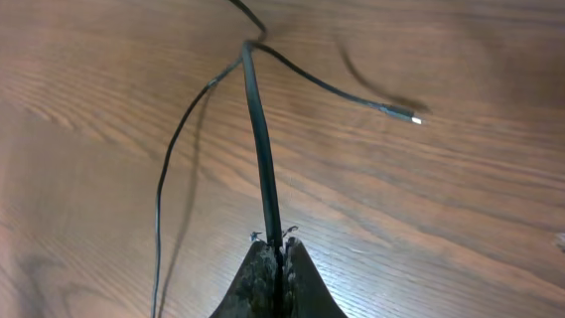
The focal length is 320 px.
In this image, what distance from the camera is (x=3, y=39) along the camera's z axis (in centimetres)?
56.8

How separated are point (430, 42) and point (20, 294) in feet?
2.065

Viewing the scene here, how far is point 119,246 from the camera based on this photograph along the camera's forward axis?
0.393 meters

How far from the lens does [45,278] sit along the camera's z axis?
1.466ft

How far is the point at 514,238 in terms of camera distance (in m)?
0.236

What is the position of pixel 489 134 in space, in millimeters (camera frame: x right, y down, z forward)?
(157, -19, 249)

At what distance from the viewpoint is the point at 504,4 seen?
0.254 m

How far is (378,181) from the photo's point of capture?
0.912 feet

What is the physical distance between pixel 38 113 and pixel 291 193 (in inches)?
17.81

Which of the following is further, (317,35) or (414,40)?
(317,35)

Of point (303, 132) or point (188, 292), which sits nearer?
point (303, 132)

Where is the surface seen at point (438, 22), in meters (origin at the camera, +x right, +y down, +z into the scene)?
(0.131, -0.115, 0.272)

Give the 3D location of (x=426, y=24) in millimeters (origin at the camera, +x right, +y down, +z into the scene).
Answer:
(122, -115, 276)

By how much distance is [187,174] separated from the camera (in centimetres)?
36.2

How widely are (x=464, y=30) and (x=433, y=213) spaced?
5.89 inches

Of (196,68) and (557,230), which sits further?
(196,68)

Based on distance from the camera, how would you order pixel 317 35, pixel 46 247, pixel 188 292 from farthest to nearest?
pixel 46 247 → pixel 188 292 → pixel 317 35

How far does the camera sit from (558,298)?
22.4 cm

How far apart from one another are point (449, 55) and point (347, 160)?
0.119 metres

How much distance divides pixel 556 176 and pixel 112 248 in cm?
45.0

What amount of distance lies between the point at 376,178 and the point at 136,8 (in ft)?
1.265

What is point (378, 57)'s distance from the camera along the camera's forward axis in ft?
0.948

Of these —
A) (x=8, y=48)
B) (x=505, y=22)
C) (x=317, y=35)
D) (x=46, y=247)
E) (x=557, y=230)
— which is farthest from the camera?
(x=8, y=48)
